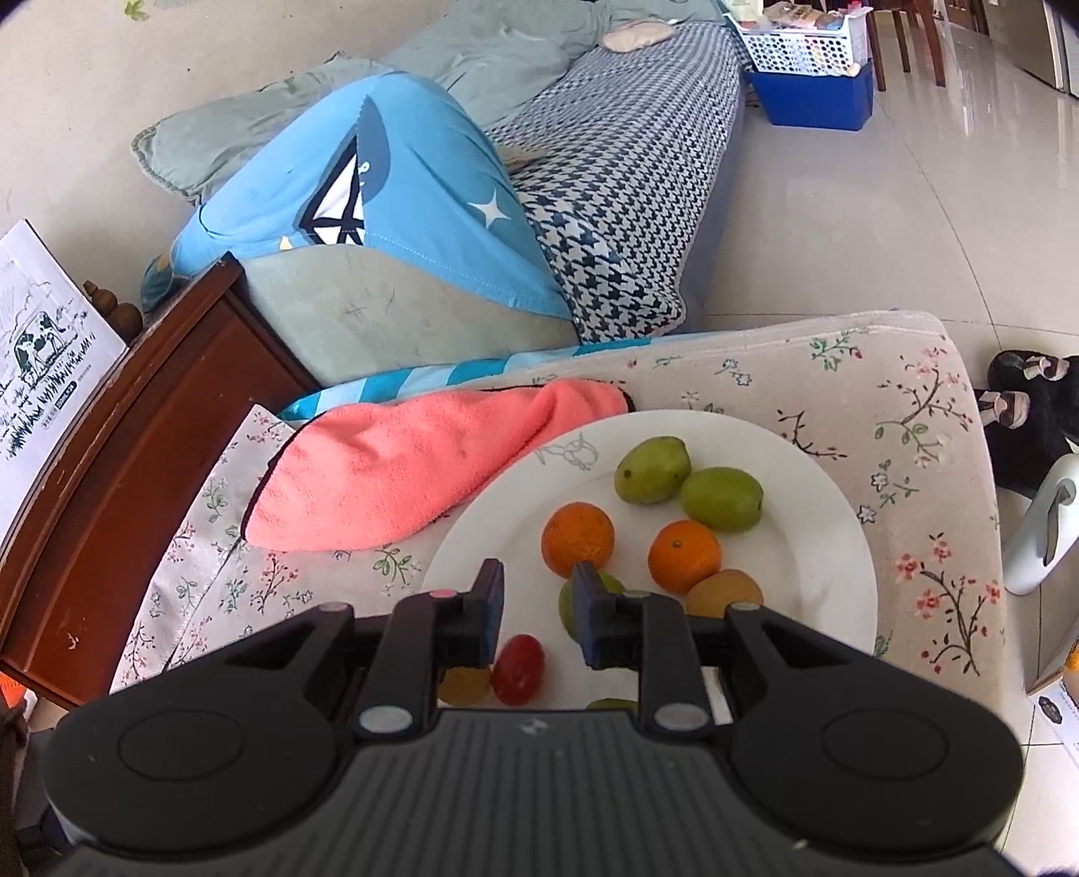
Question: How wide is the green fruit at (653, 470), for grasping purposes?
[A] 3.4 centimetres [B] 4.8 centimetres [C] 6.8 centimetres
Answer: A

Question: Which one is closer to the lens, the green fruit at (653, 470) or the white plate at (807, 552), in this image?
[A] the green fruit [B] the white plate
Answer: B

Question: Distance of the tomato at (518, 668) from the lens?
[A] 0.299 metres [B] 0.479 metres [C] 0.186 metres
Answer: C

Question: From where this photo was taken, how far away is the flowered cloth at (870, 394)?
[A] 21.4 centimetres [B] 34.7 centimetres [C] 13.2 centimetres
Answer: A

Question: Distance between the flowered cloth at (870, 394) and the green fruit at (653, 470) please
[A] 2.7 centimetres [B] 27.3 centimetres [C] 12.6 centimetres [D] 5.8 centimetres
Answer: C

